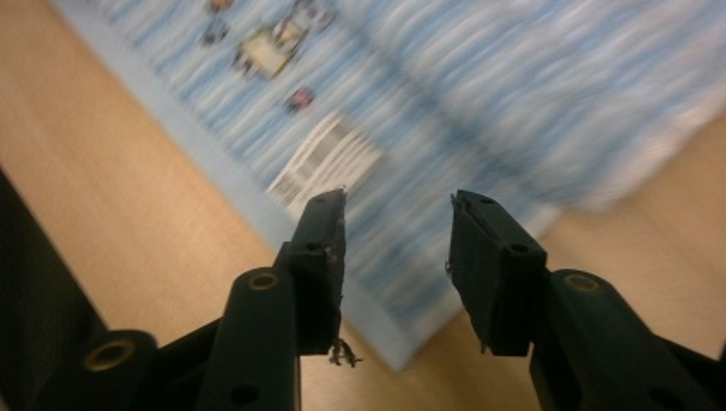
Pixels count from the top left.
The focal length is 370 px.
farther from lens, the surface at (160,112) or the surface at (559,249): surface at (160,112)
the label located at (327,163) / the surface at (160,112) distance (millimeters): 77
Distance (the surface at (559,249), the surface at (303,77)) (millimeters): 123
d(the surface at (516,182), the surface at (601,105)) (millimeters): 49
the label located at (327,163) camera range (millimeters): 150
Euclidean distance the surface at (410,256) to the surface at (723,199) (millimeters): 120
